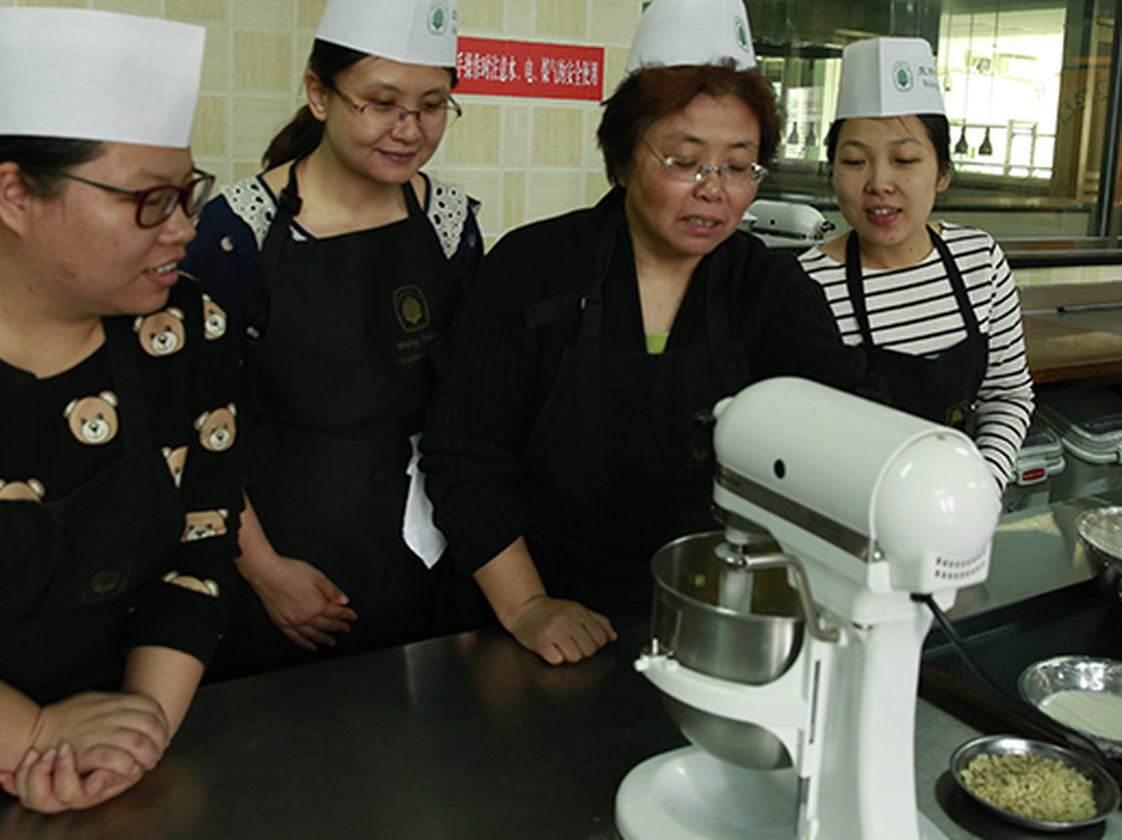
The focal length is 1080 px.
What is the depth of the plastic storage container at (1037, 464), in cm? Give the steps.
Edge pixels: (1045, 422), (1007, 513)
True size ≈ 28.7 cm
Size in the image = √((1045 - 1007)² + (513 - 422)²) = 99 px
Distance from the camera = focal length · true size / size in the image = 1080 · 28.7 / 99 = 313.1 cm
